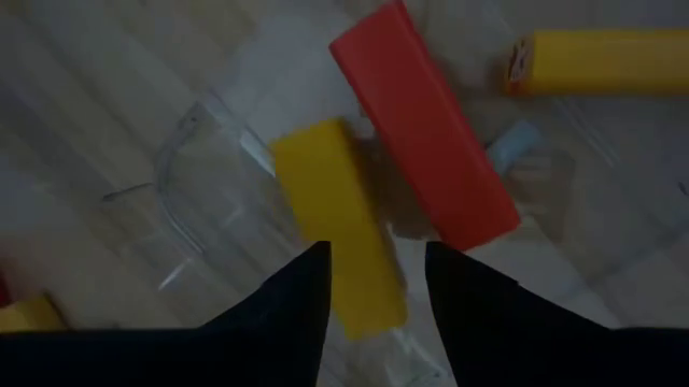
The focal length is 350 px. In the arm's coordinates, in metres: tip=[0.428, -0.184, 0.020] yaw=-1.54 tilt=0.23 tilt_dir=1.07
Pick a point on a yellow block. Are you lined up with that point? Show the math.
Yellow block: pixel (339, 237)
Where the gripper would land: (382, 247)
Error right in the image: about -0.014 m
Error up in the image: about 0.003 m
Image right, in the arm's axes = (cos(yaw), sin(yaw)) = (cos(-1.54), sin(-1.54)) = (0.031, -1.000)
Image up, in the arm's axes = (-sin(yaw), cos(yaw)) = (1.000, 0.031)
Move = error right * image right + error up * image up = -0.014 * (0.031, -1.000) + 0.003 * (1.000, 0.031) = (0.003, 0.014) m
New position = tip + move = (0.428, -0.184) + (0.003, 0.014) = (0.431, -0.170) m
Distance to move = sqrt(0.003^2 + 0.014^2) = 0.014 m
Lined up (within 0.02 m)? 0.014 < 0.02, so yes
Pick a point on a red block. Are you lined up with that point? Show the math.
Red block: pixel (424, 145)
Where the gripper would land: (382, 247)
Error right in the image: about 0.011 m
Error up in the image: about 0.035 m
Image right, in the arm's axes = (cos(yaw), sin(yaw)) = (cos(-1.54), sin(-1.54)) = (0.031, -1.000)
Image up, in the arm's axes = (-sin(yaw), cos(yaw)) = (1.000, 0.031)
Move = error right * image right + error up * image up = 0.011 * (0.031, -1.000) + 0.035 * (1.000, 0.031) = (0.035, -0.010) m
New position = tip + move = (0.428, -0.184) + (0.035, -0.010) = (0.463, -0.194) m
Distance to move = sqrt(0.035^2 + (-0.010)^2) = 0.036 m
Lined up (within 0.02 m)? 0.036 >= 0.02, so no
